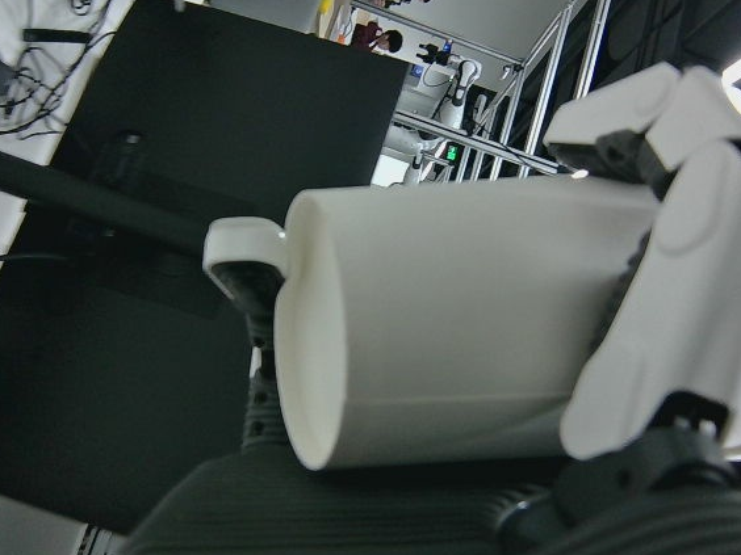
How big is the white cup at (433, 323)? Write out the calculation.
Physical size ≈ 7.1 cm
Edge pixels: (275, 332), (599, 314)
Size in the image = √((599 - 275)² + (332 - 314)²) = 324 px
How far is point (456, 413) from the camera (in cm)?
11.1
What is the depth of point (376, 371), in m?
0.107
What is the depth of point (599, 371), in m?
0.099
